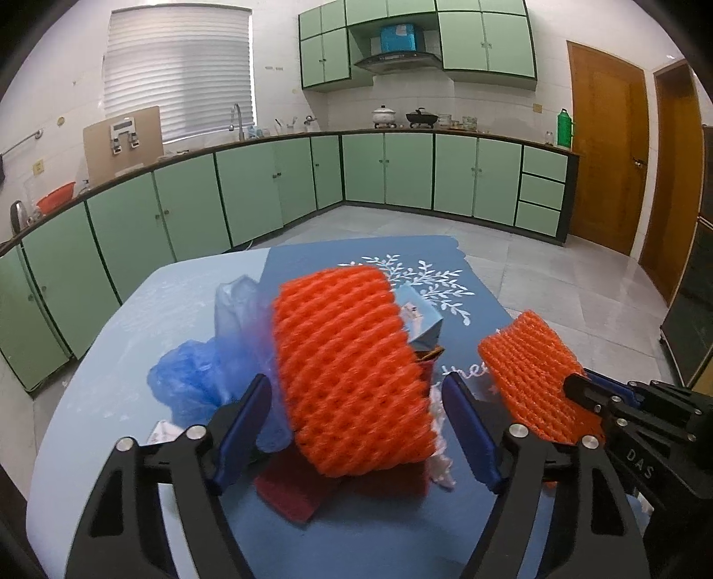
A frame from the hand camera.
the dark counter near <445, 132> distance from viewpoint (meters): 1.767
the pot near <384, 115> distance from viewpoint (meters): 2.114
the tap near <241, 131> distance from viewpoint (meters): 1.800
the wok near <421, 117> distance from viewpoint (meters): 1.937
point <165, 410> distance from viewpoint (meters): 0.189
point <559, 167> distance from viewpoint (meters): 1.393
